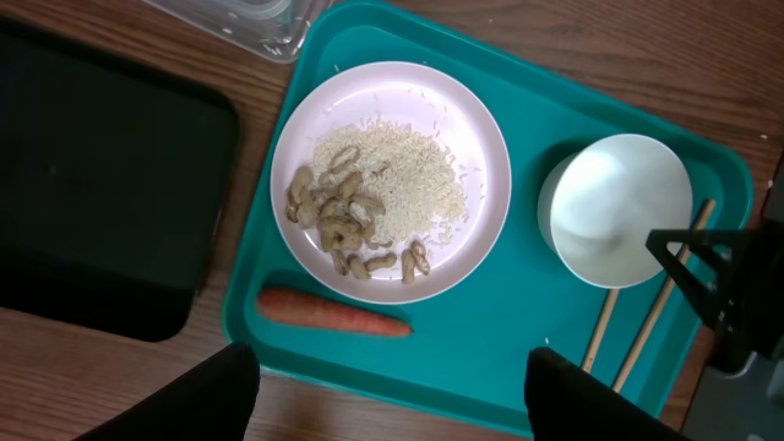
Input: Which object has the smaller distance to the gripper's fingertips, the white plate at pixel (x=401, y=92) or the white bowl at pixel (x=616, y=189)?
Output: white plate
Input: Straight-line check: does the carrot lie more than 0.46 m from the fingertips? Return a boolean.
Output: false
